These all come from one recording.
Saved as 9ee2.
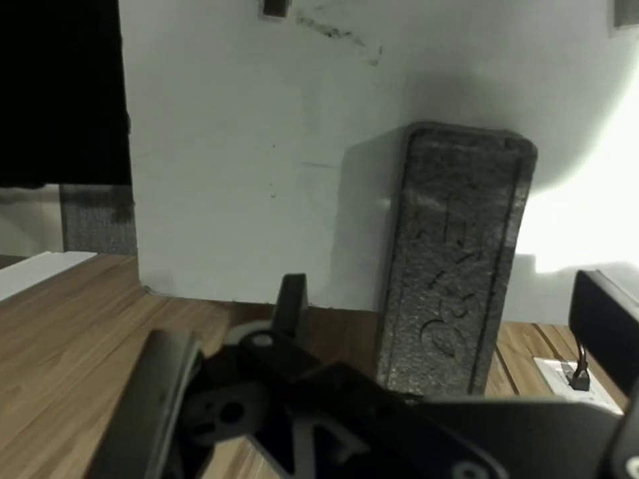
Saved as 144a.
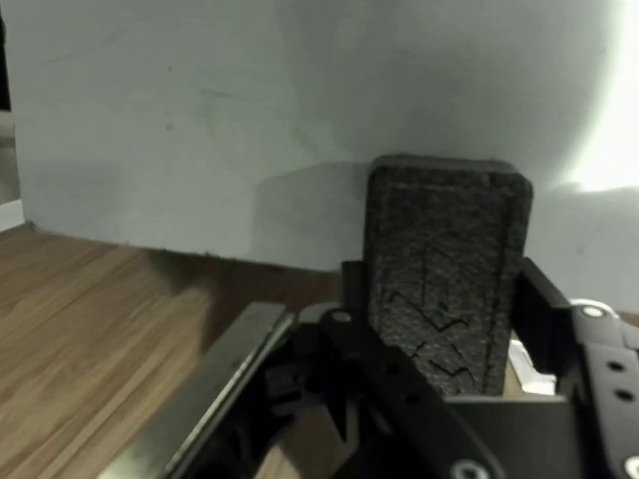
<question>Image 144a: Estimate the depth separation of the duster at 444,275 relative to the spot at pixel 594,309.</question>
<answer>The duster at 444,275 is 1.4 in farther back.</answer>
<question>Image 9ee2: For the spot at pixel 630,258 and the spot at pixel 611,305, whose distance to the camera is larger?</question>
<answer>It would be the spot at pixel 630,258.</answer>
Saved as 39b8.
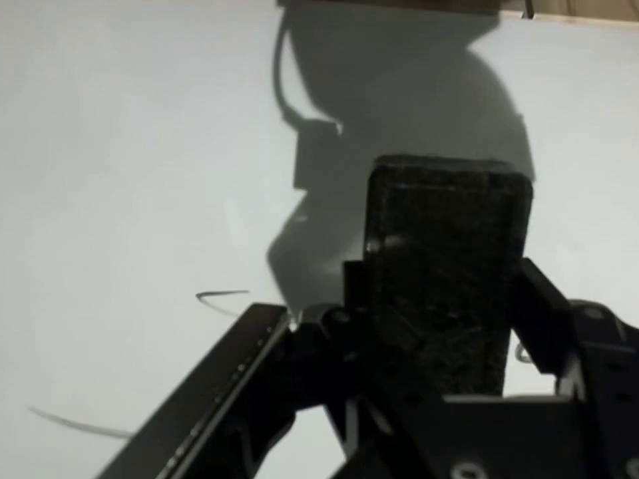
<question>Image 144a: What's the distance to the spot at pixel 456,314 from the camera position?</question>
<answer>I'd estimate 6.2 in.</answer>
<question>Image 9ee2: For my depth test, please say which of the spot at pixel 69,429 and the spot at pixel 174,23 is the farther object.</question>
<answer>That's the spot at pixel 69,429.</answer>
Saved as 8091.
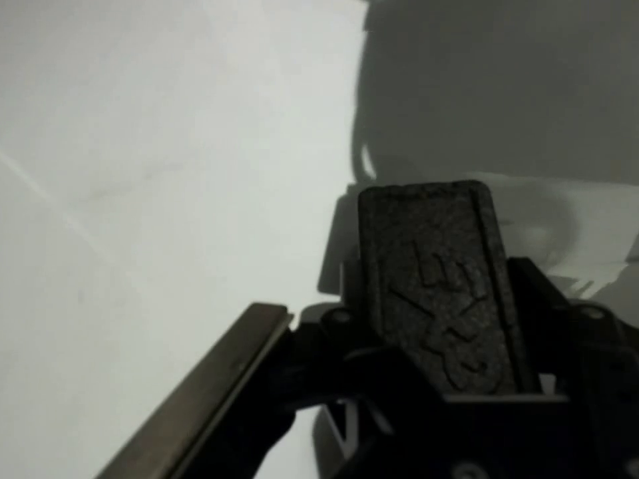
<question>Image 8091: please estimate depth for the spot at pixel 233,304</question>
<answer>That's 8.8 in.</answer>
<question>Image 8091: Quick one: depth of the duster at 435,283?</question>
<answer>I'd say 6.0 in.</answer>
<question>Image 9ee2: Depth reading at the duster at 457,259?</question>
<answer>8.4 in, roughly.</answer>
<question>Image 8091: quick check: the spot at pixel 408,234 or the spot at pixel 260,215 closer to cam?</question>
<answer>It looks like the spot at pixel 408,234 is nearer.</answer>
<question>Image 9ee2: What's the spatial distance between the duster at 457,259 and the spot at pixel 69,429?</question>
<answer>Around 24.3 in, point to point.</answer>
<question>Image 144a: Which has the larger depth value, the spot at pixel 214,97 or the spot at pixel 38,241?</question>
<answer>Farther: the spot at pixel 38,241</answer>
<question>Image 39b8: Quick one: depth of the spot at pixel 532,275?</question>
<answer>5.7 in from the camera.</answer>
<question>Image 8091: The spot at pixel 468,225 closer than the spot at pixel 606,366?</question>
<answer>nope</answer>
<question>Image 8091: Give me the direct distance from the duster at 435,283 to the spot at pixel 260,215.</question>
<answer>Best guess: 4.5 in.</answer>
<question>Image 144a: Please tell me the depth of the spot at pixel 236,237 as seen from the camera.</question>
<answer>8.7 in, roughly.</answer>
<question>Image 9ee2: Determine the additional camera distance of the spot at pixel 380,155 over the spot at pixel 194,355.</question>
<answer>It's 4.6 in deeper.</answer>
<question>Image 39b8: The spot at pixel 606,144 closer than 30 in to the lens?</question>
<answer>yep</answer>
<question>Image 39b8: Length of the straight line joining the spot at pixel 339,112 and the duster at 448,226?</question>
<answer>Just about 11.0 in.</answer>
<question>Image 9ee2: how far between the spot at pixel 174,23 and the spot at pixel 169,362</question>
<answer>7.1 in</answer>
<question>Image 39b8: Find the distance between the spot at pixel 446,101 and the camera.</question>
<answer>Close to 16.6 in.</answer>
